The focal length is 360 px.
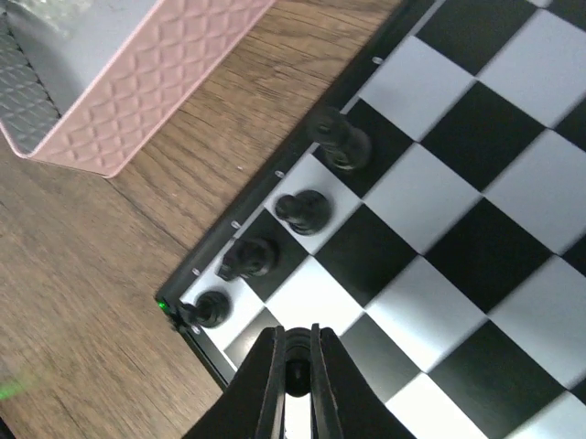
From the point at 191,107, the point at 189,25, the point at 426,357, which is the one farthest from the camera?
the point at 191,107

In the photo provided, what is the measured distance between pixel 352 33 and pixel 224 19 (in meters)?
0.063

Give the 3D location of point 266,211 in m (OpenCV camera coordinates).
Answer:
(-0.011, -0.004, 0.164)

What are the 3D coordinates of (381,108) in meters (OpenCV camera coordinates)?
(0.037, -0.046, 0.148)

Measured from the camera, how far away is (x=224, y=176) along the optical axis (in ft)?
0.630

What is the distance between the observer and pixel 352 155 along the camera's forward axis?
13.5 centimetres

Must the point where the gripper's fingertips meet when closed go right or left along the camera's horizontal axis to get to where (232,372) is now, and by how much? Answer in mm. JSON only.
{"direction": "left", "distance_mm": 29}

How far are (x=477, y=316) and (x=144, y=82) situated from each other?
182mm

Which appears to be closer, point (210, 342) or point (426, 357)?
point (426, 357)

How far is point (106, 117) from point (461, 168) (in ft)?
0.551

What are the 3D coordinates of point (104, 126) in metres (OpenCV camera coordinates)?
(-0.097, -0.048, 0.184)

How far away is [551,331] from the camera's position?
121mm

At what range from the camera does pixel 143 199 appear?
21.1cm

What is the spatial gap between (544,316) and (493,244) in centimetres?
2.9

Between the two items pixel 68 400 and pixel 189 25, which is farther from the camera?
pixel 68 400

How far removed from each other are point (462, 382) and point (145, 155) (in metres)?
0.198

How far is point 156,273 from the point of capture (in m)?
0.205

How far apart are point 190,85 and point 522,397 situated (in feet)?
0.681

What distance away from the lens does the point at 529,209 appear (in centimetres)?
12.6

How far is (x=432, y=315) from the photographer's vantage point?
0.445ft

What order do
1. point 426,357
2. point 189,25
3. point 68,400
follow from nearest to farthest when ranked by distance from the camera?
point 426,357
point 189,25
point 68,400

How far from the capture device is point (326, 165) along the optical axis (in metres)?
0.155

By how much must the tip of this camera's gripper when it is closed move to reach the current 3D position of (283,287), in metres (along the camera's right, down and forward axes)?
(-0.005, -0.004, 0.063)

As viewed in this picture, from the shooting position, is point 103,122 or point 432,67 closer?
point 432,67

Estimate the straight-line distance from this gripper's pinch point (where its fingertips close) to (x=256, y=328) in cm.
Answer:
7.1

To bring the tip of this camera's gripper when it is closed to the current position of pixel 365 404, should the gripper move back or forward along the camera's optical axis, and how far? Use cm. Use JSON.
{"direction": "back", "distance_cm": 3.9}

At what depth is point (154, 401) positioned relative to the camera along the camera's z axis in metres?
0.200
